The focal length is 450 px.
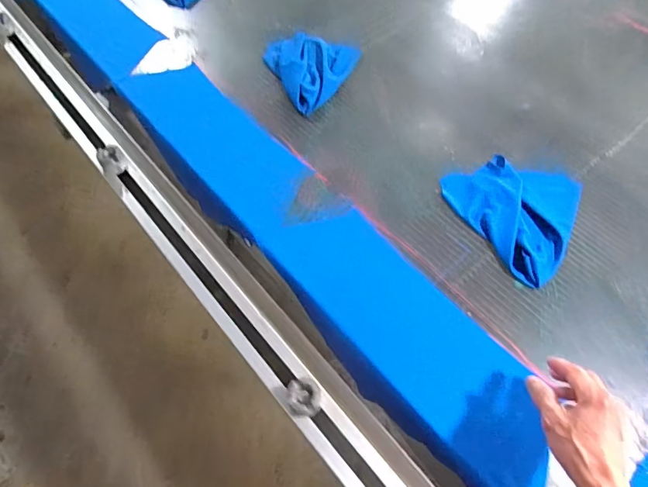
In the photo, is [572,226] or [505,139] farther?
[505,139]

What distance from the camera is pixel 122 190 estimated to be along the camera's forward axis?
2.235 ft

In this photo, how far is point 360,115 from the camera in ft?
2.57

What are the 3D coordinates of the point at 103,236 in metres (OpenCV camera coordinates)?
(-0.725, -0.024, 1.472)

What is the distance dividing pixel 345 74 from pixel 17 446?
1271 millimetres

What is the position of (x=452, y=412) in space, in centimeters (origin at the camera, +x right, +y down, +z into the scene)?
(15.8, 20.9, 55.3)

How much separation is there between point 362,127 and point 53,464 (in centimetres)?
118.1

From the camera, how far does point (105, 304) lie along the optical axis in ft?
4.67

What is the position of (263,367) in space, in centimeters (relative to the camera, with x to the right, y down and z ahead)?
(-7.3, 15.1, 54.4)

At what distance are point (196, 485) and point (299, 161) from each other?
36.84 inches

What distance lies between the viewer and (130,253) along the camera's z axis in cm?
146.1

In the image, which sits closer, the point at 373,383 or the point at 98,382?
the point at 373,383

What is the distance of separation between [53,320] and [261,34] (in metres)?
1.08

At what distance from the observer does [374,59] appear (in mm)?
852

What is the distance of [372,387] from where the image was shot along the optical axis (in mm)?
585

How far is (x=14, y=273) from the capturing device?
4.864ft

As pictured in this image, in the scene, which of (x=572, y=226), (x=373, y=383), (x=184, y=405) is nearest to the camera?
(x=373, y=383)

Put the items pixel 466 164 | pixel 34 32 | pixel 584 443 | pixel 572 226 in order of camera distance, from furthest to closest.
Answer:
pixel 34 32
pixel 466 164
pixel 572 226
pixel 584 443

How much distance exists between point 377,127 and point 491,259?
0.961 feet

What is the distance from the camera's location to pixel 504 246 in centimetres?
64.9

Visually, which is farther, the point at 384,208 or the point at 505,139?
the point at 505,139

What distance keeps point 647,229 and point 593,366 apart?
0.26 metres

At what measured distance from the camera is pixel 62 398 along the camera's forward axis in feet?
4.22
